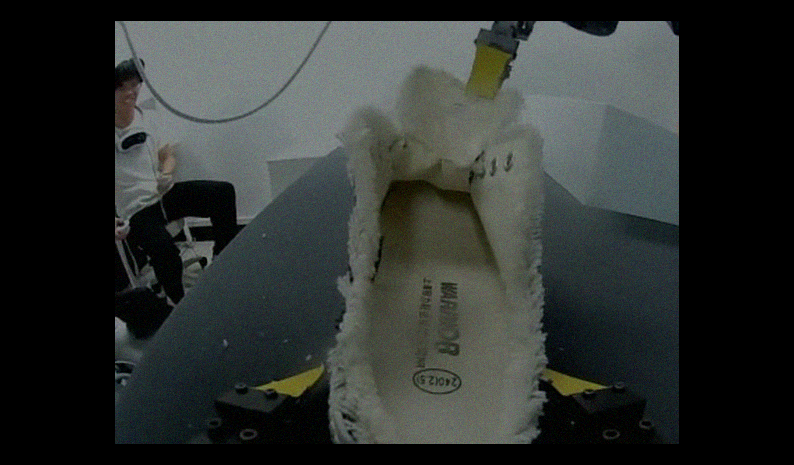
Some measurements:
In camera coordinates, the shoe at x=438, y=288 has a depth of 141 millimeters.
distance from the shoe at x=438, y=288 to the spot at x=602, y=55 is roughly 1837 millimeters
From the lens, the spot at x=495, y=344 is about 109 millimeters away.
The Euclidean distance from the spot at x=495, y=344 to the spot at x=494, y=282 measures 41 millimeters.
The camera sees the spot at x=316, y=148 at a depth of 1365 millimeters.
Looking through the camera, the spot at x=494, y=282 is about 143 millimeters away.
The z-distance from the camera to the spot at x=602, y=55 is 1136 millimeters.
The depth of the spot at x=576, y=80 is 1246 millimeters.
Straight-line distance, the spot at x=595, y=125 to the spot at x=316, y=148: 1275 millimeters.
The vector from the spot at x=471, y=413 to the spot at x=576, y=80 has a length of 1763 millimeters.
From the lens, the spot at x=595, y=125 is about 298 millimeters away.
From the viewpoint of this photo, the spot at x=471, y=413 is 79 millimeters away.
